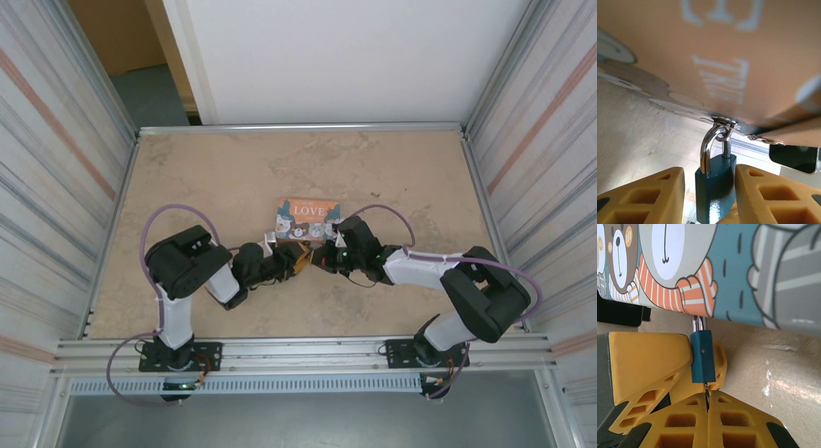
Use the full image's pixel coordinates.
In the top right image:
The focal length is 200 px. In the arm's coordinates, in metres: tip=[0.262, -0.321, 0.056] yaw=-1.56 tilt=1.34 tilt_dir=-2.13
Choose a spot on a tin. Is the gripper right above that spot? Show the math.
Tin: at (648, 43)
Going straight down, the gripper lands at: (708, 173)
Offset right in the picture ≈ 0.007 m (measured parallel to the ground, though from here the point appears left of the landing spot)
Offset up in the picture ≈ 0.069 m
Picture right, in the arm's axes = (cos(yaw), sin(yaw)) = (cos(-1.56), sin(-1.56)) = (0.011, -1.000)
Picture up, in the arm's axes = (-sin(yaw), cos(yaw)) = (1.000, 0.011)
Move = offset right * picture right + offset up * picture up = 0.007 * (0.011, -1.000) + 0.069 * (1.000, 0.011) = (0.069, -0.006) m
New position = tip + move = (0.262, -0.321) + (0.069, -0.006) = (0.331, -0.327) m
Length of the move = sqrt(0.069^2 + (-0.006)^2) = 0.069 m
Lined up (within 0.02 m)? 0.069 >= 0.02, so no
